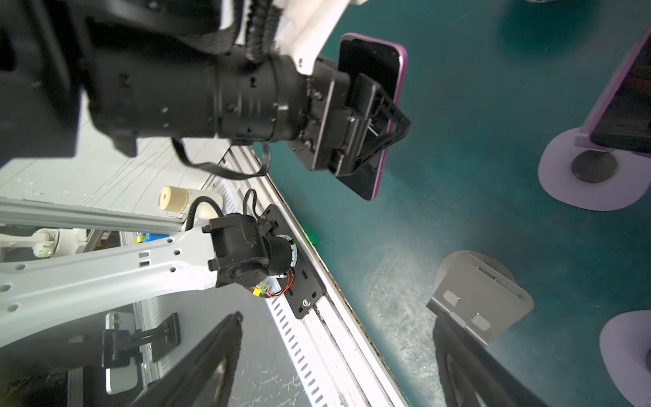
* **the phone stand at <479, 292> left or right of hand:** right
* **jaw tips to the phone stand at <479, 292> forward along the gripper's pointing direction:** 7.8 centimetres
